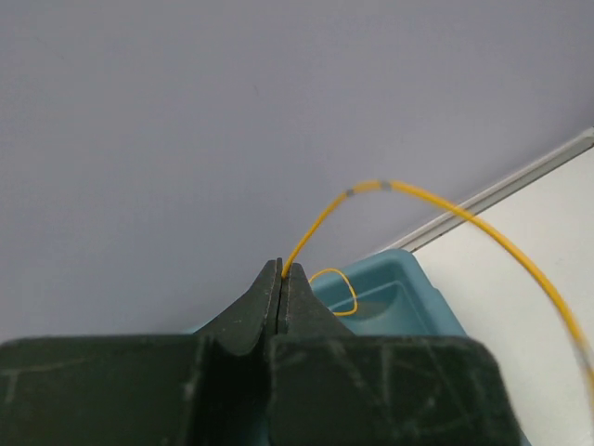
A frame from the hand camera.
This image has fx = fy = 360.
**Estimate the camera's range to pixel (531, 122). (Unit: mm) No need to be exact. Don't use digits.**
Five hundred sixty-nine millimetres

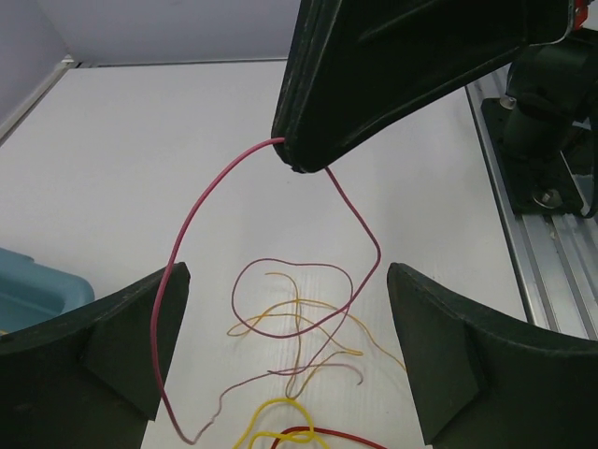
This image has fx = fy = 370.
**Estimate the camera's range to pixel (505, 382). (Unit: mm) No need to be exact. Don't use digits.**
Sixty-six millimetres

